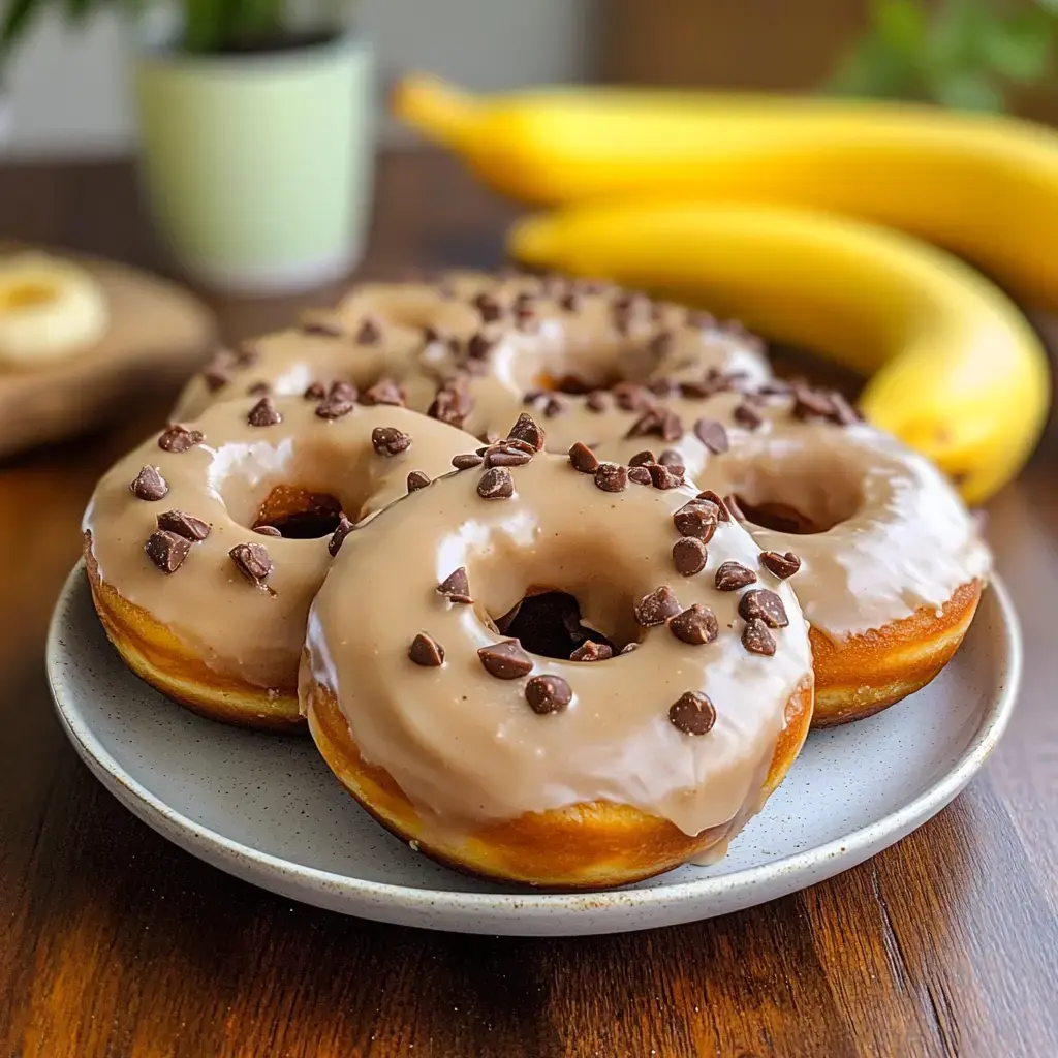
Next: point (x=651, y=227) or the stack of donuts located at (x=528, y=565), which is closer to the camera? stack of donuts located at (x=528, y=565)
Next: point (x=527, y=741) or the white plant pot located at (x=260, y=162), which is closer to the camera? point (x=527, y=741)
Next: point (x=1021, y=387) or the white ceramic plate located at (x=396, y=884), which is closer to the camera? white ceramic plate located at (x=396, y=884)
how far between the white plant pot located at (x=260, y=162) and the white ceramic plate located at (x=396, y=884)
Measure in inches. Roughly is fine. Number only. 13
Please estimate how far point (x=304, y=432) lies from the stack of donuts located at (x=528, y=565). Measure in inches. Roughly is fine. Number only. 3
